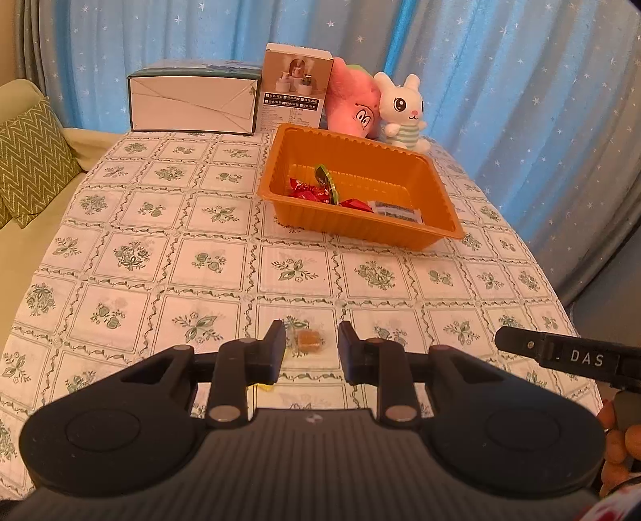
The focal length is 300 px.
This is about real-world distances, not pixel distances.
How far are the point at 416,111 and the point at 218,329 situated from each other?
0.57 m

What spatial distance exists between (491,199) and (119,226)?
1.08 m

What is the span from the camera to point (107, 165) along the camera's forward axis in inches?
16.36

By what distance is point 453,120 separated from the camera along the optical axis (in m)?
0.81

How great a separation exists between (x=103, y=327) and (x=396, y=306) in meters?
0.33

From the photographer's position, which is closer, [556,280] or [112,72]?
[112,72]

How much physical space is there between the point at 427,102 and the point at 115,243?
0.83 meters

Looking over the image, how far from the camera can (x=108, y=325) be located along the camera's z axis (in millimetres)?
249

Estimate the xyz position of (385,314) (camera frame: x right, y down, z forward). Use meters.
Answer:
(0.075, 0.063, 0.340)

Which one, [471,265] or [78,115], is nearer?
[471,265]

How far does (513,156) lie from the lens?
0.81m

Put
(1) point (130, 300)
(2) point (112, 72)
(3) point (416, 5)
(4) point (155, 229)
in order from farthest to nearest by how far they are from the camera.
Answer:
1. (2) point (112, 72)
2. (3) point (416, 5)
3. (4) point (155, 229)
4. (1) point (130, 300)

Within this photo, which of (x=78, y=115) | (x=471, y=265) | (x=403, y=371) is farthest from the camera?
(x=78, y=115)

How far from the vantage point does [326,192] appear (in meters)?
0.41

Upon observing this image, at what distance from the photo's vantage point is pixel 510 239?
0.52 m

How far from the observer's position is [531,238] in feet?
3.54

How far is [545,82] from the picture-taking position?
1.969ft

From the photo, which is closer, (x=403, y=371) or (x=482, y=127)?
(x=403, y=371)

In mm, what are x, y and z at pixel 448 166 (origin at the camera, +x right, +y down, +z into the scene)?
(320, -232, 676)

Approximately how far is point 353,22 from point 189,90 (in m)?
0.47

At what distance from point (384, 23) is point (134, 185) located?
689 millimetres

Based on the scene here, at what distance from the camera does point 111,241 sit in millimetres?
319

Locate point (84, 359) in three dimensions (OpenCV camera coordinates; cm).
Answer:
(-23.0, 9.9, 21.6)
